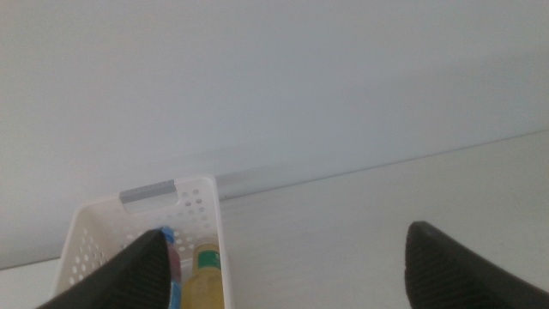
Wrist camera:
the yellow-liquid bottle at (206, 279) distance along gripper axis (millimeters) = 315
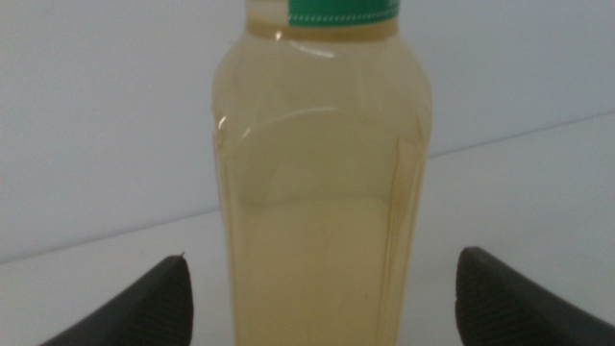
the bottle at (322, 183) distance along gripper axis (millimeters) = 207
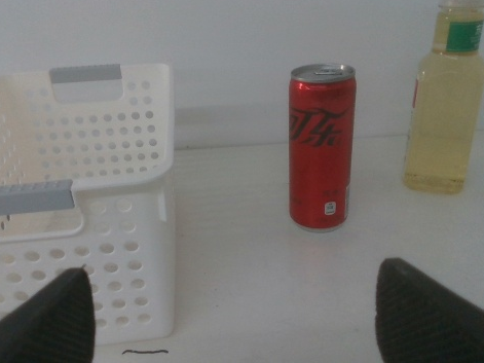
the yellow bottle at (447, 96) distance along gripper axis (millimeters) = 340
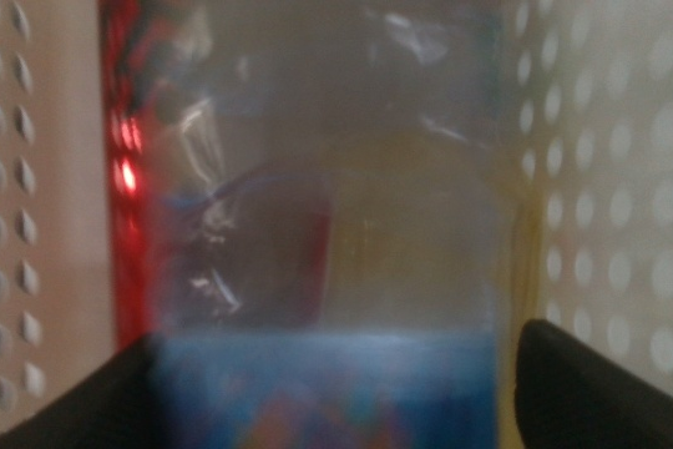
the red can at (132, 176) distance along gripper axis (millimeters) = 119
